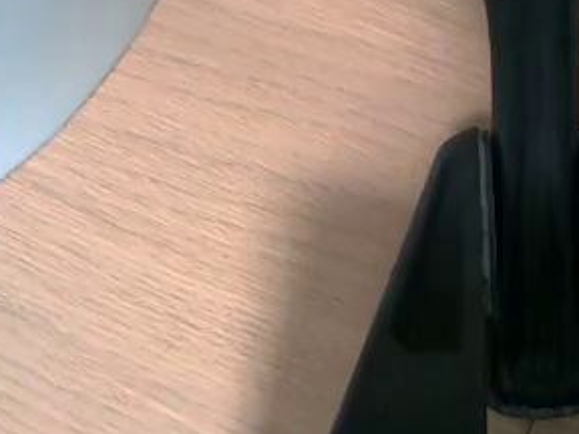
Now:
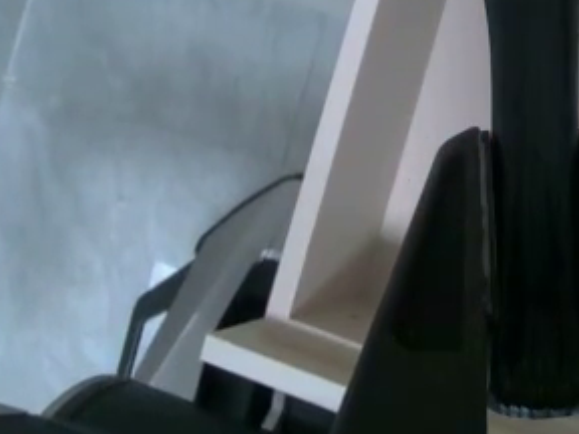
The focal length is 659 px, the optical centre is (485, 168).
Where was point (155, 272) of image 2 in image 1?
out of view
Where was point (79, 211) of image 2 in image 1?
out of view
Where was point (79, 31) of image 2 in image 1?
out of view
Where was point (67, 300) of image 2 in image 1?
out of view
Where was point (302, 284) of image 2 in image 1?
out of view
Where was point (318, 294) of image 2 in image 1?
out of view
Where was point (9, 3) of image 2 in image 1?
out of view
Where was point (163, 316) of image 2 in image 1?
out of view
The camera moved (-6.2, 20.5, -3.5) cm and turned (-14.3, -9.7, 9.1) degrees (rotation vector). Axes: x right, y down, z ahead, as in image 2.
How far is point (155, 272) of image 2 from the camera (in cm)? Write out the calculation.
Match in image 1: out of view, so can't triangulate
Depth by eye ~ 110.2 cm
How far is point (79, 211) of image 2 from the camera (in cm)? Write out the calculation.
Match in image 1: out of view, so can't triangulate
Depth by eye ~ 113.0 cm
